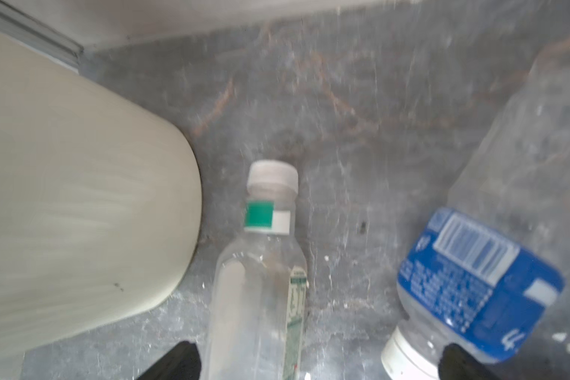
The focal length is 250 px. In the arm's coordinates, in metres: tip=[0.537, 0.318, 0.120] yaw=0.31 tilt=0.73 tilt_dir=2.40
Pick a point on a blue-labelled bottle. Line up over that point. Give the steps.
Blue-labelled bottle: pixel (481, 281)
Where the gripper would land: (372, 302)
Offset right in the image ≈ 0.062 m
Offset up in the image ≈ 0.023 m
Image right, in the arm's axes = (cos(yaw), sin(yaw)) = (cos(0.31), sin(0.31)) = (0.952, 0.305)
Image up, in the arm's axes = (-sin(yaw), cos(yaw)) = (-0.305, 0.952)
Move = offset right × image right + offset up × image up = 0.062 × (0.952, 0.305) + 0.023 × (-0.305, 0.952) = (0.052, 0.041) m
New position = tip + move = (0.537, 0.318) + (0.052, 0.041) = (0.589, 0.359) m
Distance to move = √(0.052² + 0.041²) = 0.066 m
Already lined up (within 0.02 m)? 0.066 ≥ 0.02, so no
